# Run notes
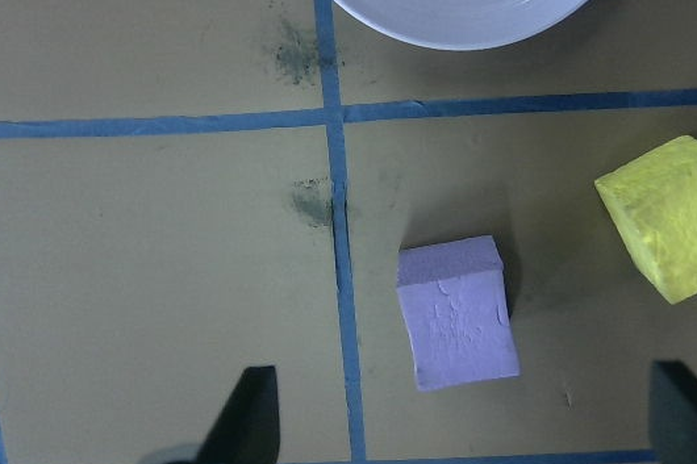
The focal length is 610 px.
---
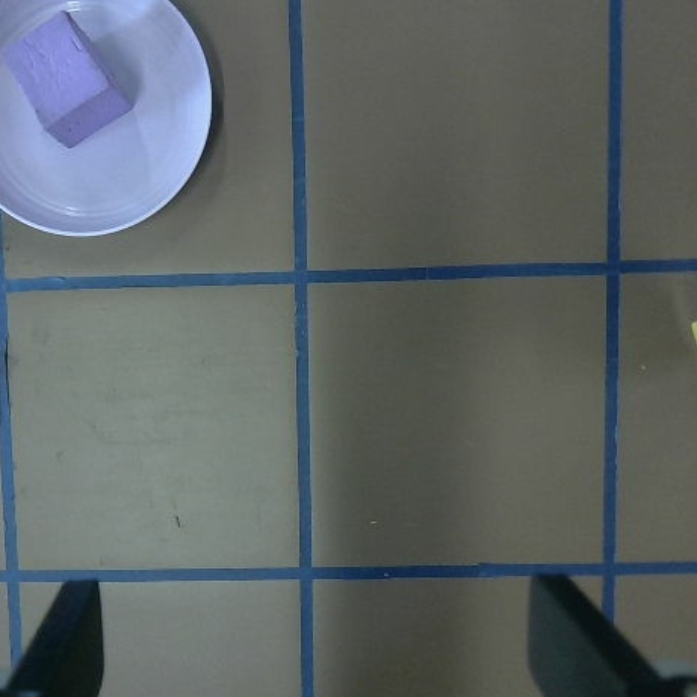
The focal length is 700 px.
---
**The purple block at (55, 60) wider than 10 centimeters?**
nope

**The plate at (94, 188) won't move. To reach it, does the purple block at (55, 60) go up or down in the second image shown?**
down

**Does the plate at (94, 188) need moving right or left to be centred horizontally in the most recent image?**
right

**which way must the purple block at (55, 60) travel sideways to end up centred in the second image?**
right

